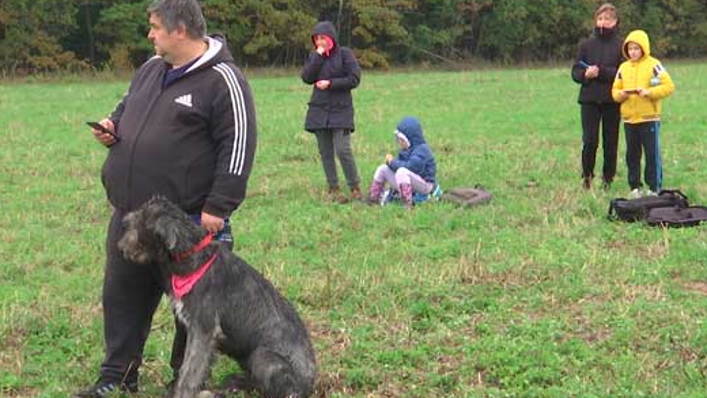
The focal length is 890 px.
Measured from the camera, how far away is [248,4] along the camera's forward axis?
47400 millimetres

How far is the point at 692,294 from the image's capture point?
7.03 m

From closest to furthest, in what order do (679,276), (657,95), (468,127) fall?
(679,276), (657,95), (468,127)

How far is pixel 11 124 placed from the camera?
20.2 m

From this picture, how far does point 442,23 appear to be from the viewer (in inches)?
2147

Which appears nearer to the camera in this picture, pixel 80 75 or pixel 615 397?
pixel 615 397

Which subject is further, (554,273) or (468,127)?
(468,127)

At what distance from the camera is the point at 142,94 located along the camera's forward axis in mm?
4975

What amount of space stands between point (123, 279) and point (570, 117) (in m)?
16.6

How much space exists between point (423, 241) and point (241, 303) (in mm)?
4292

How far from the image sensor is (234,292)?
495 cm

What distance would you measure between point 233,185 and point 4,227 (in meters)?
6.19

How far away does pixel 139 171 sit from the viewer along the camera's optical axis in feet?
15.9

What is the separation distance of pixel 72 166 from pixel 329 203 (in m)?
5.38

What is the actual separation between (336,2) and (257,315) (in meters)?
48.0

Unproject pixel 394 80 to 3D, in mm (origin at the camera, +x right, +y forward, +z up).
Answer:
(1684, 35989, 4804)

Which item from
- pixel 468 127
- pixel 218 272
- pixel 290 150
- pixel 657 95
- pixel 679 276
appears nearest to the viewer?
pixel 218 272

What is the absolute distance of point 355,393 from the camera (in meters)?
5.28

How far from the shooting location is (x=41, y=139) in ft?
57.8

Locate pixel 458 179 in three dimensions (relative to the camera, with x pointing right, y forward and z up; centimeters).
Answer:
(149, 1255, 27)

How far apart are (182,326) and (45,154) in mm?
11444

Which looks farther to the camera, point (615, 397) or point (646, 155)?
point (646, 155)

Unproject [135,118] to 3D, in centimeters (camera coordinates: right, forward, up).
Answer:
(-121, 491, 44)
